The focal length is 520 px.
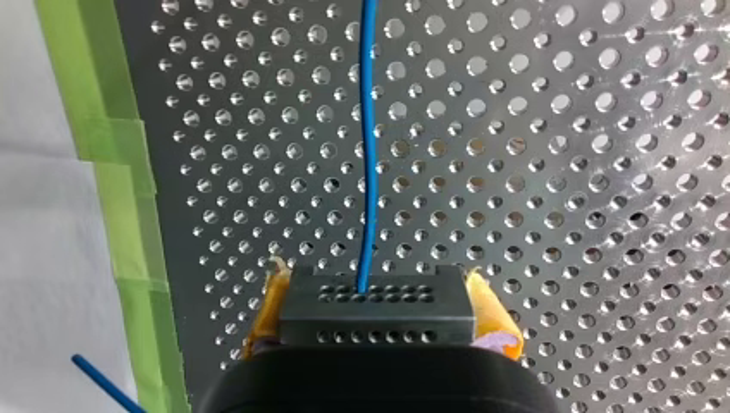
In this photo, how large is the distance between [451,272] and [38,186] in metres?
0.33

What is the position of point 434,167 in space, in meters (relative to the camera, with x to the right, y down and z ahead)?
(0.036, -0.029, 0.278)

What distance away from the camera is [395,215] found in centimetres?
29.3

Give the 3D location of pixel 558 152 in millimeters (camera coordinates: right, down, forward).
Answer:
(96, -35, 262)

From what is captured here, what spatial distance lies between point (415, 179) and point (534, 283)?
88mm

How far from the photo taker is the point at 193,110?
296 mm

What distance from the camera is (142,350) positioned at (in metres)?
0.37

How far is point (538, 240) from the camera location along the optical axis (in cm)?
28.1

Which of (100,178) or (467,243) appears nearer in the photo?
(467,243)

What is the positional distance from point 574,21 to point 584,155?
64mm

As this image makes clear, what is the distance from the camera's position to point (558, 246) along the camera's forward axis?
0.28 metres

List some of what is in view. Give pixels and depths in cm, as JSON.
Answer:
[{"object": "pale sheet", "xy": [43, 258], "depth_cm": 36.8}]

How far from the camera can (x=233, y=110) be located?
29.1 centimetres

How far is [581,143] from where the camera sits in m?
0.26

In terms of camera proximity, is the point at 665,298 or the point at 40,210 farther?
the point at 40,210

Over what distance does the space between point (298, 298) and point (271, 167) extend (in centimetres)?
20.0

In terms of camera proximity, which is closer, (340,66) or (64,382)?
(340,66)

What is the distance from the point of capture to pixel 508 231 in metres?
0.28
